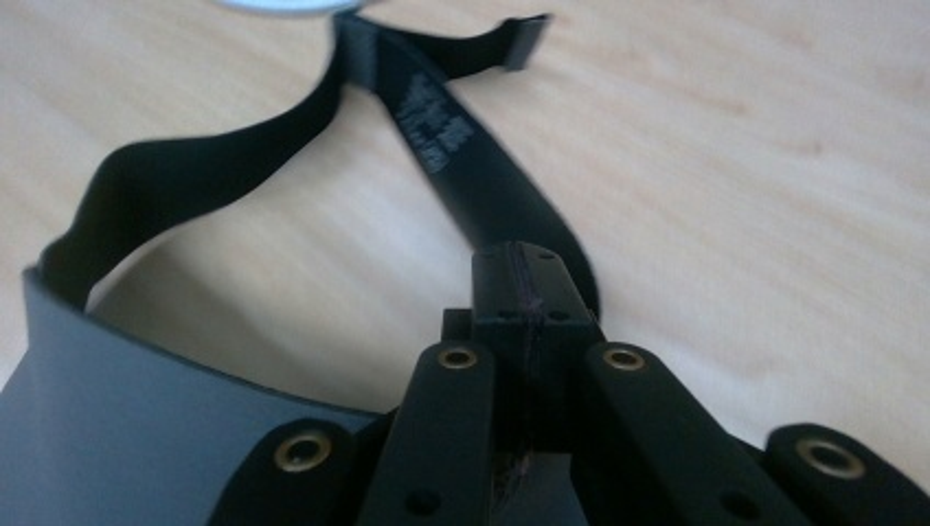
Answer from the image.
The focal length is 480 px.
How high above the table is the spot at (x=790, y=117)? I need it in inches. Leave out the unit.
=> 0.0
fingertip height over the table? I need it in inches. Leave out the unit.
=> 1.7
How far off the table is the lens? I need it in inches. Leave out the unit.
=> 5.7
